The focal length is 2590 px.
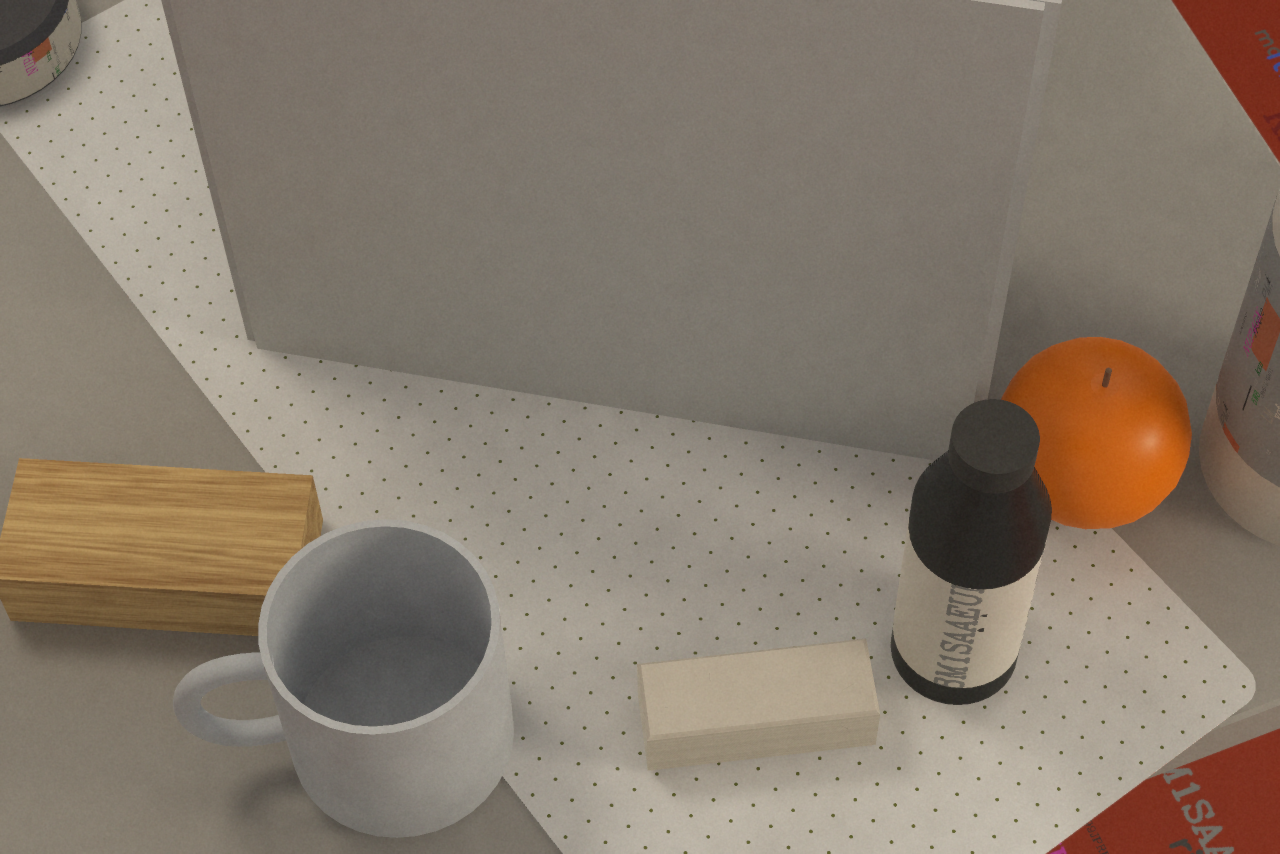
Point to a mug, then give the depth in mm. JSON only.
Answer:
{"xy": [376, 663], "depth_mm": 1008}

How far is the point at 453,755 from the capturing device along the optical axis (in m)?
0.93

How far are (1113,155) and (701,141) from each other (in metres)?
0.30

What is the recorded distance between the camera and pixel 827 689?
0.97m

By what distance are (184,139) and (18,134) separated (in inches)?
2.94

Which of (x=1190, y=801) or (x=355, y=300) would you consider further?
(x=1190, y=801)

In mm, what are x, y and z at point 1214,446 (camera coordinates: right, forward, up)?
(229, 1033, -8)

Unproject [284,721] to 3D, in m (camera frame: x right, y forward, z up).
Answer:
(-0.128, 0.933, -0.106)

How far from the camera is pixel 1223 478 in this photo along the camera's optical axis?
1.03m

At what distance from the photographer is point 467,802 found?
38.17 inches

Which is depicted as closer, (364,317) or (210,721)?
(210,721)

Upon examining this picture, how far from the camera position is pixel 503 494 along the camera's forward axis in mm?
1052

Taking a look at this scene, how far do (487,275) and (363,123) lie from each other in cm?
9.4

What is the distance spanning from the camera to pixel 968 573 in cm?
91.1

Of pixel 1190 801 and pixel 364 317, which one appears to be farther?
pixel 1190 801

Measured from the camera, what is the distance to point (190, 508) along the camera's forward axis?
101.0 cm

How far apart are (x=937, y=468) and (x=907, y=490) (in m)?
0.14

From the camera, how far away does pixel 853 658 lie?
3.209ft
